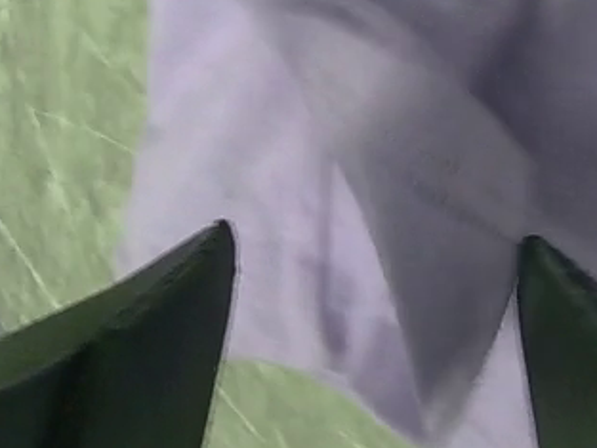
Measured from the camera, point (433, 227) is 164 millimetres away.
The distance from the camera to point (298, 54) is 177 millimetres.
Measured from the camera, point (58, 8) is 266 millimetres away.
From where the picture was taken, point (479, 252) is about 162 millimetres away.
